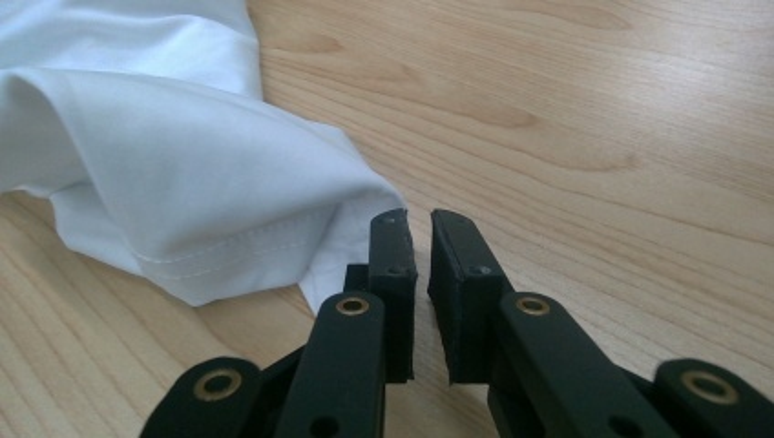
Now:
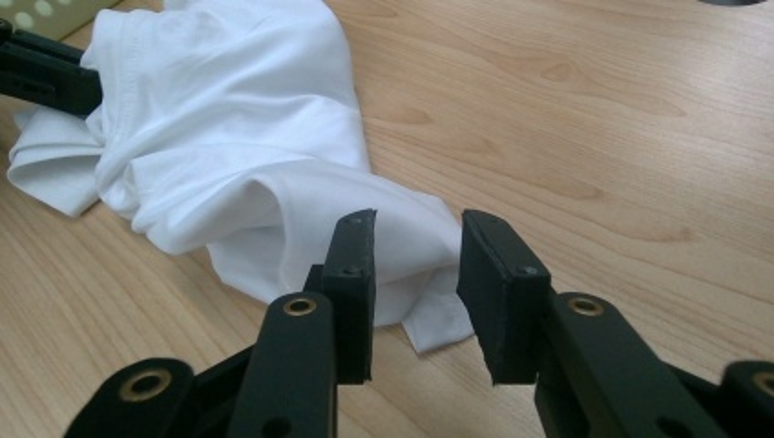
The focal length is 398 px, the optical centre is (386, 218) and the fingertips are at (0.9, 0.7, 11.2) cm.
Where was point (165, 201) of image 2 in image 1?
out of view
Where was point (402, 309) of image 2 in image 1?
[299, 265]
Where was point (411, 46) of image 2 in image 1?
out of view
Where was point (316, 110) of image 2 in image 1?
[194, 34]
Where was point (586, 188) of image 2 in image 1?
[518, 115]
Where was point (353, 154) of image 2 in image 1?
[239, 82]
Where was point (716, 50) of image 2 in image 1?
out of view
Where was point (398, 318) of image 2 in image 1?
[293, 278]
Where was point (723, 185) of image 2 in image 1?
[673, 103]
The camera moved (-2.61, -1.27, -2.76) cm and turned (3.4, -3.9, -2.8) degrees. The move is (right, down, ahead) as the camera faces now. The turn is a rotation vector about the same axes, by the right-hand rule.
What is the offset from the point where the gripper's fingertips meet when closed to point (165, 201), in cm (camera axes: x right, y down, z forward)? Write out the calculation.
Match in image 1: out of view, so can't triangulate
Depth ≈ 14.4 cm
Right of the camera = (x − centre x) × depth / focal length = (165 − 386) × 14.4 / 398 = -8.0 cm
Down from the camera = (y − centre y) × depth / focal length = (201 − 218) × 14.4 / 398 = -0.6 cm
From the fingertips = (right, down, depth) − fingertips = (-8.0, -0.6, 14.4) − (0.9, 0.7, 11.2) = (-8.9, -1.3, 3.2) cm
If I closed now, would that point be between the fingertips? no
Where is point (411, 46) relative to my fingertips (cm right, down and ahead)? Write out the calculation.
Match in image 1: out of view, so can't triangulate
Depth ≈ 22.6 cm
Right of the camera = (x − centre x) × depth / focal length = (411 − 386) × 22.6 / 398 = 1.4 cm
Down from the camera = (y − centre y) × depth / focal length = (46 − 218) × 22.6 / 398 = -9.8 cm
From the fingertips = (right, down, depth) − fingertips = (1.4, -9.8, 22.6) − (0.9, 0.7, 11.2) = (0.5, -10.5, 11.4) cm
If I closed now, would that point be between the fingertips? no
